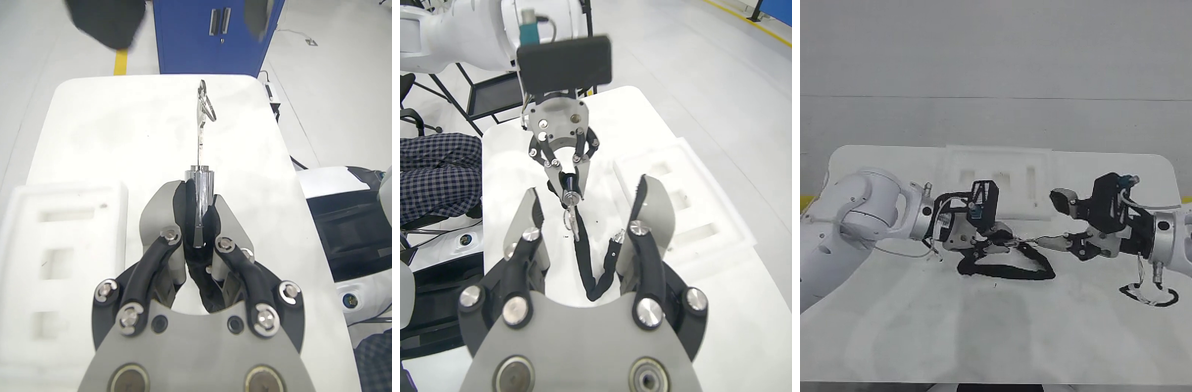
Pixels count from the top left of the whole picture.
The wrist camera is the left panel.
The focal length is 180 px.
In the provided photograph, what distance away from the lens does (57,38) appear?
5.152 feet

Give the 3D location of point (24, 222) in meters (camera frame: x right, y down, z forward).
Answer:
(-0.299, 0.047, 0.299)

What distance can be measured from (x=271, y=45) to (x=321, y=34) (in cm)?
82.7

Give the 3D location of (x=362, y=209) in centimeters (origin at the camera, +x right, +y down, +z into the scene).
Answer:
(65.5, 5.0, 65.6)

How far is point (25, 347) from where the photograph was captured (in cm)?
22.7

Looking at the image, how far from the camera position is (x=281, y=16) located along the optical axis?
2.011m

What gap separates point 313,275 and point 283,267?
59mm

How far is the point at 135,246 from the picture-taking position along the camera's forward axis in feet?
1.077

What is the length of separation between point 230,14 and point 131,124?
0.828 meters

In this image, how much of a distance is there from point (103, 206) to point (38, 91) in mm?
1600

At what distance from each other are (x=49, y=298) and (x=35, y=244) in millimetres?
93

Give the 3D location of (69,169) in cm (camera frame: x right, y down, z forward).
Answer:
(-27.4, -5.7, 38.1)

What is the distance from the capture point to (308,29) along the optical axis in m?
1.933

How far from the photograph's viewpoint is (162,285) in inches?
3.12

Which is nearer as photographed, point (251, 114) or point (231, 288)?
point (231, 288)

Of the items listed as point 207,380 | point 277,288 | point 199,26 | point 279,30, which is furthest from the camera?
point 279,30

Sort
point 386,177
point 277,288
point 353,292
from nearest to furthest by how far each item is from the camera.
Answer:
1. point 277,288
2. point 386,177
3. point 353,292

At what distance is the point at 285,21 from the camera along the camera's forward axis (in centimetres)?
196.3

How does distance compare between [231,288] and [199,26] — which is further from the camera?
[199,26]

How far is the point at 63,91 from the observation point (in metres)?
0.471

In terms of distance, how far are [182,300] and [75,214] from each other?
0.240 m

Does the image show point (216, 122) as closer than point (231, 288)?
No

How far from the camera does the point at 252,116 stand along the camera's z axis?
0.476 m
